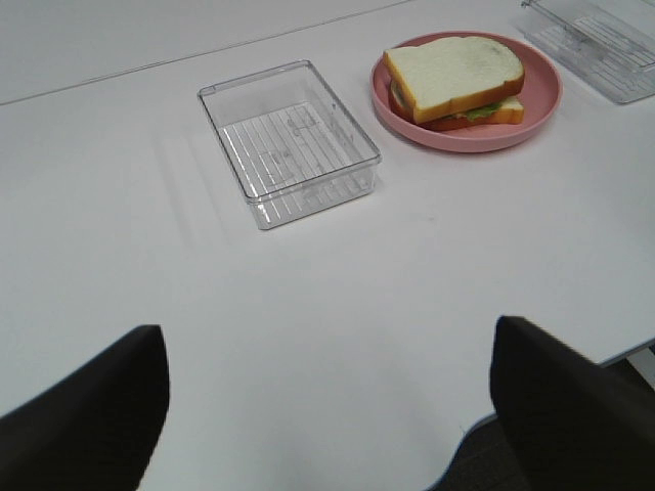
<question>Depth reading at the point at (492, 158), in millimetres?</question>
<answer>I'd estimate 527 mm.</answer>
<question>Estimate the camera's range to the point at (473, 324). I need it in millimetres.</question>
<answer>399 mm, roughly.</answer>
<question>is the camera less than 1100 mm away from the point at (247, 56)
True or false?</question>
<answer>True</answer>
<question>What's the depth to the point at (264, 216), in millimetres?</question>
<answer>466 mm from the camera.</answer>
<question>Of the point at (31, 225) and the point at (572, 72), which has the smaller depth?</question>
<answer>Closer: the point at (31, 225)</answer>
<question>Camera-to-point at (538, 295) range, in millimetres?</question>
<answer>I'd estimate 414 mm.</answer>
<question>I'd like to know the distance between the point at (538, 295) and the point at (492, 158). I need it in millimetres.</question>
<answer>Roughly 169 mm in a straight line.</answer>
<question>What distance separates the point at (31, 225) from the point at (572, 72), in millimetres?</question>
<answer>Around 628 mm, point to point.</answer>
